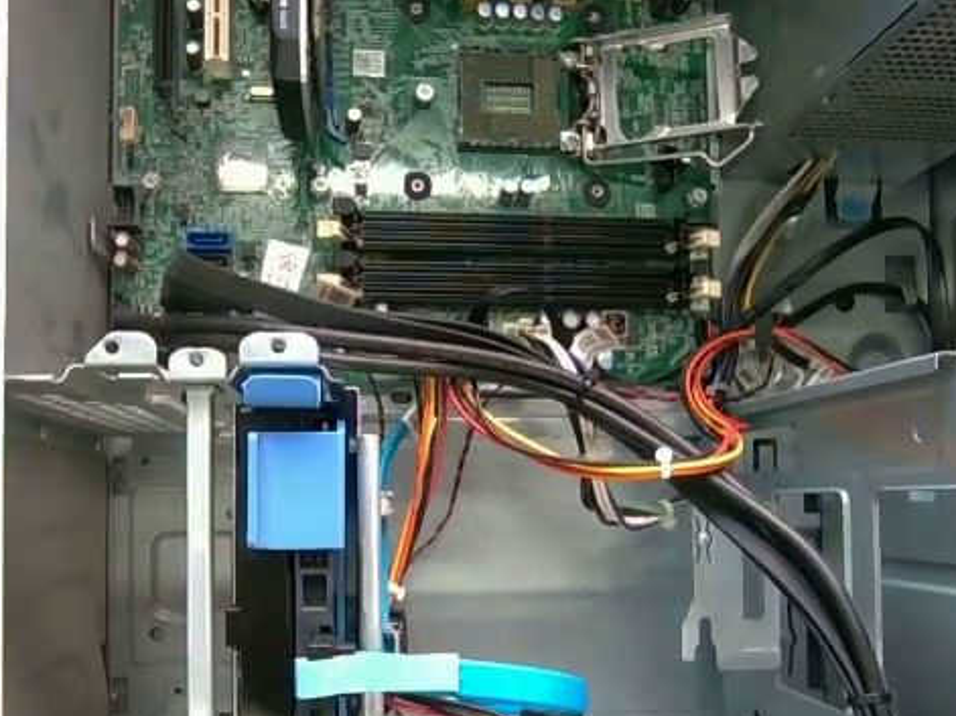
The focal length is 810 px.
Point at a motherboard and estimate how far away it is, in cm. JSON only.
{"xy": [352, 142], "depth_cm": 32.3}
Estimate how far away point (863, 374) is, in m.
0.231
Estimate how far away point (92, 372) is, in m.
0.181
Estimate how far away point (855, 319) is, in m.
0.352
